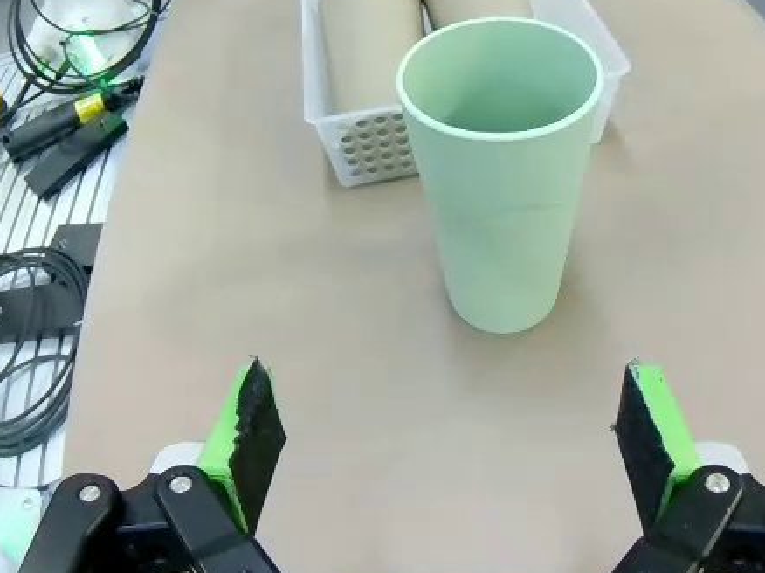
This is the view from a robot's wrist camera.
**If the wrist turned the camera toward the mint cup, would it be turning right or left?**
right

**With pixel x increasing to the right, is the image centre's x minus the mint cup's x-coordinate positive or negative?**
negative

